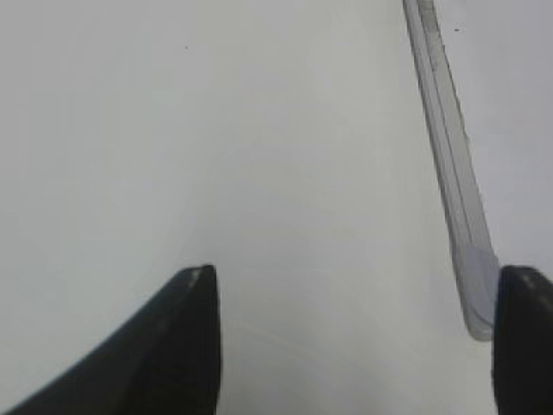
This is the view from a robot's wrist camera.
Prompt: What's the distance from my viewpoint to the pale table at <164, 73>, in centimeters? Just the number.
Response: 47.2

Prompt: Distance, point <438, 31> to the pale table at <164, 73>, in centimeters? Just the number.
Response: 18.9

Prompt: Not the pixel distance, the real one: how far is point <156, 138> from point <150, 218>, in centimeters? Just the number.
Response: 5.9

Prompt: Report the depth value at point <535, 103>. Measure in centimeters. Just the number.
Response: 41.0

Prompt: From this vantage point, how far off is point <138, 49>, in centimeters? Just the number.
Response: 48.8

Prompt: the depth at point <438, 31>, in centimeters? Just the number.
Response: 45.2

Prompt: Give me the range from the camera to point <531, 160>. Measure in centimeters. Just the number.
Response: 39.0

